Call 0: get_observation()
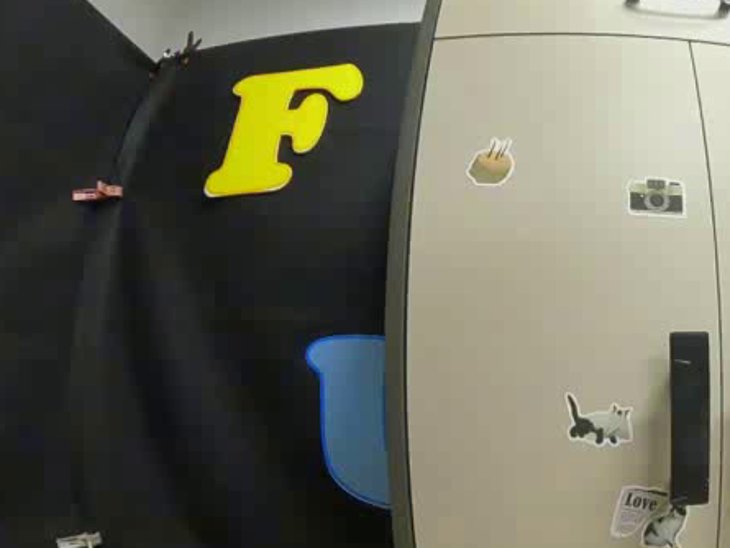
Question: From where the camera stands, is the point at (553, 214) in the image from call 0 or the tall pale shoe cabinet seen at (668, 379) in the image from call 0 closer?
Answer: The tall pale shoe cabinet seen at (668, 379) in the image from call 0

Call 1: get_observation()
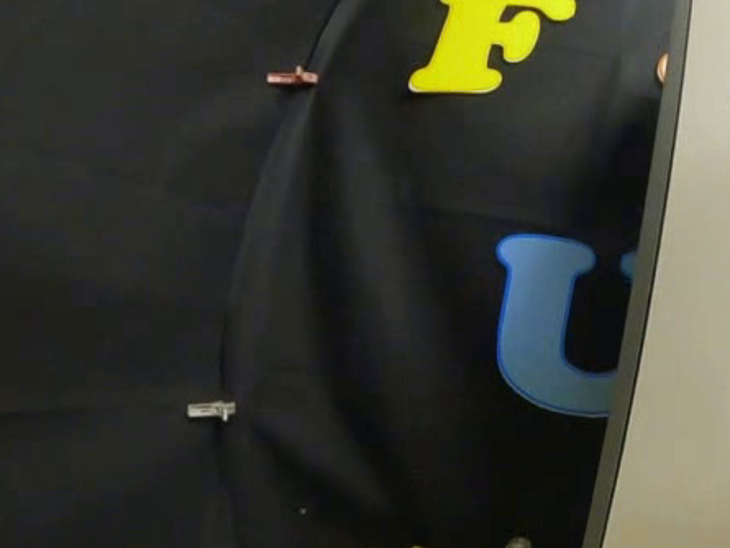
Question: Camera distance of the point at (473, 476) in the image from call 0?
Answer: 37.6 cm

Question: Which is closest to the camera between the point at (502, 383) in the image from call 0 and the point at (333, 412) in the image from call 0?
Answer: The point at (502, 383) in the image from call 0

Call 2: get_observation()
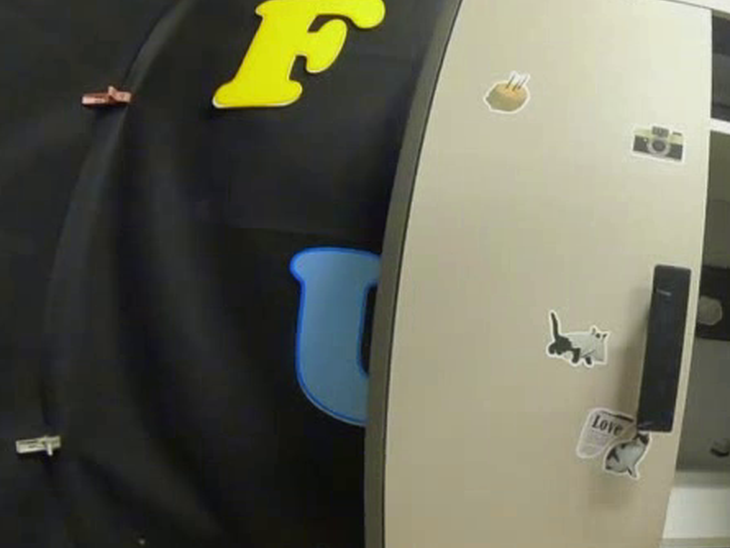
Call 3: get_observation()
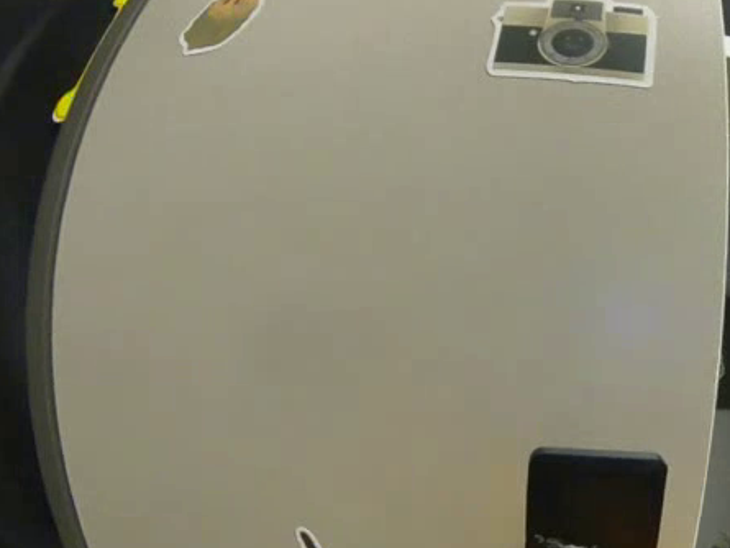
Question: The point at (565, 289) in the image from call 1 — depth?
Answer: 76.5 cm

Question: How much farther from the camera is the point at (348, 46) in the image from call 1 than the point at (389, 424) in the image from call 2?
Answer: 57.0 cm

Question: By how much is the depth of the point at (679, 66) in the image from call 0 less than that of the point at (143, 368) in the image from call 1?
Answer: 38.5 cm

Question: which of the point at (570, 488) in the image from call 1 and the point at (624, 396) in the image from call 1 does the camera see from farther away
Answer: The point at (570, 488) in the image from call 1

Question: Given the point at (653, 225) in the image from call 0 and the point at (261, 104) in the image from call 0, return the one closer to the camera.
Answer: The point at (653, 225) in the image from call 0

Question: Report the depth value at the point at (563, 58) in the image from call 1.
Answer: 81.8 cm

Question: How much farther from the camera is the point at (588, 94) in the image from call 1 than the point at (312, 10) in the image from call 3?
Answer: 61.3 cm

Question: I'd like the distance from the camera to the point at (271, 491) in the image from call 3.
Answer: 15.7 cm

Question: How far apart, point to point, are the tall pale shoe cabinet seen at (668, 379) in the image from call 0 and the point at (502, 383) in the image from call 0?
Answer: 13.1 cm

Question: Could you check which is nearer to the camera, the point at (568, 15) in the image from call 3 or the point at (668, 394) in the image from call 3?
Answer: The point at (668, 394) in the image from call 3

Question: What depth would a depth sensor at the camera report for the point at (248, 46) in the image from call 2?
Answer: 95.2 cm

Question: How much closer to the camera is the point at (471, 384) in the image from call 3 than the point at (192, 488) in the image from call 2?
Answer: 73.7 cm

